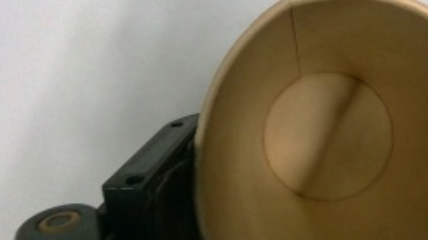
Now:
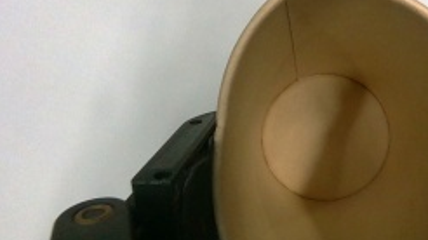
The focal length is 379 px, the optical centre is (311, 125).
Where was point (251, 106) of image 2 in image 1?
moved
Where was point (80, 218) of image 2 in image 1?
on the gripper
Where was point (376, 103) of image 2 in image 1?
moved
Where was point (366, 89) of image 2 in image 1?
moved
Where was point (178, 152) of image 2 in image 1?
on the gripper
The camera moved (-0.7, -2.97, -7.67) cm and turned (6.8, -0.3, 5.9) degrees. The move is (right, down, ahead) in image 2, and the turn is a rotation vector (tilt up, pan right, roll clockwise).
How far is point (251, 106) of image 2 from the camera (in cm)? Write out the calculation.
Match in image 1: it moved, so can't triangulate
Depth ≈ 10.8 cm
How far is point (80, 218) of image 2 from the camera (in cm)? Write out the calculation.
Match in image 1: it moves with the camera, so can't triangulate
Depth ≈ 6.6 cm
